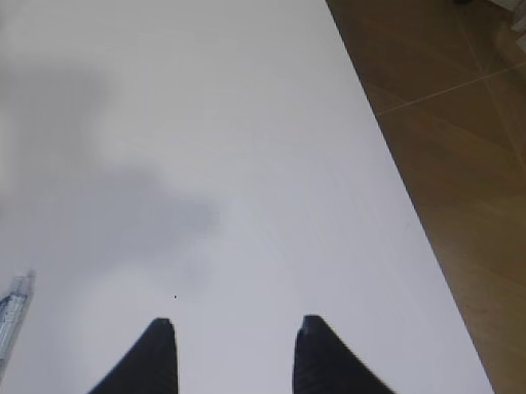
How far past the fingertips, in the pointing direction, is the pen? 18cm.
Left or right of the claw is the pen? Left.
